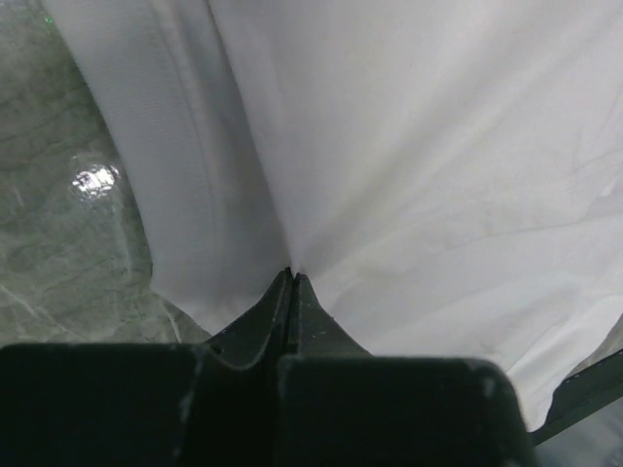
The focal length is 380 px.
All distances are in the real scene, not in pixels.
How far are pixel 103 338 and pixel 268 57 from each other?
0.12 m

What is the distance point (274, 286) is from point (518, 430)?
3.91 inches

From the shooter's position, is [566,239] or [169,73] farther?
[566,239]

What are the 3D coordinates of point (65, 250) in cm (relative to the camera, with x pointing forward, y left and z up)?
(12.5, 8.1, -0.5)

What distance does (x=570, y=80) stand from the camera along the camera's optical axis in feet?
0.53

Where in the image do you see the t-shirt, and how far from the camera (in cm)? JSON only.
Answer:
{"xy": [419, 146], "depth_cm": 15.1}

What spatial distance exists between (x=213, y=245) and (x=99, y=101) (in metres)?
0.06

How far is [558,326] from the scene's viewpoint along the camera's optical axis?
27.2 cm

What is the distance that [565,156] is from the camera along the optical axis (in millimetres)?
184

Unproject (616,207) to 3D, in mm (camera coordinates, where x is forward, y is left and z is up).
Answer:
(224, -182, 17)

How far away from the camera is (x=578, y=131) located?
0.18 meters

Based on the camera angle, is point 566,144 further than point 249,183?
Yes

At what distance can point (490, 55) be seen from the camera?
141mm

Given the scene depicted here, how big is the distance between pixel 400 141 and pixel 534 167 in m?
0.08

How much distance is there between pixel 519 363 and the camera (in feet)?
0.92

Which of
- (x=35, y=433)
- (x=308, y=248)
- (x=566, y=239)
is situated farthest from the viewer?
(x=566, y=239)

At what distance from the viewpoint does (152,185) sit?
122 mm

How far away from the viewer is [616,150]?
0.637ft
